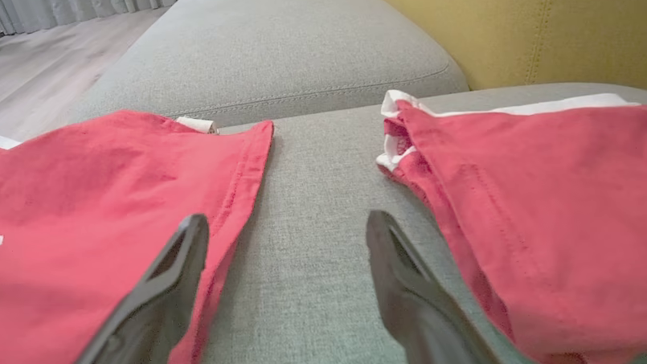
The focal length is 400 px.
### the spot at (x=436, y=21) vs the spot at (x=469, y=361), which is further away
Options: the spot at (x=469, y=361) | the spot at (x=436, y=21)
the spot at (x=436, y=21)

### how far is the spot at (x=97, y=184) from the spot at (x=181, y=172) in real life
Options: 4.9 cm | 2.7 cm
4.9 cm

### Tell me the distance from the viewpoint to the spot at (x=305, y=218).
Options: 21.2 cm | 6.1 cm | 3.3 cm | 11.4 cm
21.2 cm

### Estimate the camera's range to the spot at (x=387, y=42).
Options: 56.4 cm | 25.8 cm
56.4 cm

